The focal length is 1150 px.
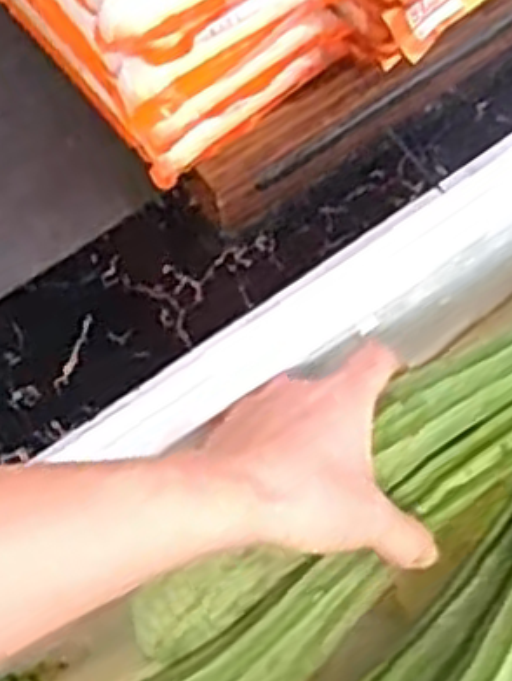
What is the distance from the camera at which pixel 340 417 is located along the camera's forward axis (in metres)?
0.525

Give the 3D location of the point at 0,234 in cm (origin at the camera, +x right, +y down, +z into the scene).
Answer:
(-33.4, -13.9, 148.5)

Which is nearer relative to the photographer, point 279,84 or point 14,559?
point 14,559

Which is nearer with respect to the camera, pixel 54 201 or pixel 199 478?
pixel 199 478

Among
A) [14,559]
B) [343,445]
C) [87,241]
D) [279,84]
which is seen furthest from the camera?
[87,241]

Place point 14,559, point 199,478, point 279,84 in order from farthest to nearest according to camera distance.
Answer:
point 279,84, point 199,478, point 14,559

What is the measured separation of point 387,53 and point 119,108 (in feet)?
1.090

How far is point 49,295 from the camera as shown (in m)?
1.462

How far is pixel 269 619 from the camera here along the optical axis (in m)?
0.563

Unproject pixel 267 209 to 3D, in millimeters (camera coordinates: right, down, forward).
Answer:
(14, -167, 1456)

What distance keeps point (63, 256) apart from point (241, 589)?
37.65 inches

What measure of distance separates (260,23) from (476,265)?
0.641 metres

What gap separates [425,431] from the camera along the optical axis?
1.791 ft

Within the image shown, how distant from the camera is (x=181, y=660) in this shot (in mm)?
580

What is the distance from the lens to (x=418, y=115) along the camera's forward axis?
145.4 centimetres

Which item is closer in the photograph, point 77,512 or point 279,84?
point 77,512

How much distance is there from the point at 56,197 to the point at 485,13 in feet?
1.908

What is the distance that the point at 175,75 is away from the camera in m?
1.180

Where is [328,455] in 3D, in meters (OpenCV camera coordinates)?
(0.031, 0.049, 0.510)

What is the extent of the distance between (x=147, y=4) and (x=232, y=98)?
0.238 m

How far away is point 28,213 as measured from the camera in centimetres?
147.1

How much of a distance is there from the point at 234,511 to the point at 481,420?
0.144 metres

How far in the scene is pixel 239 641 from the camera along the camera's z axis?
1.857 feet
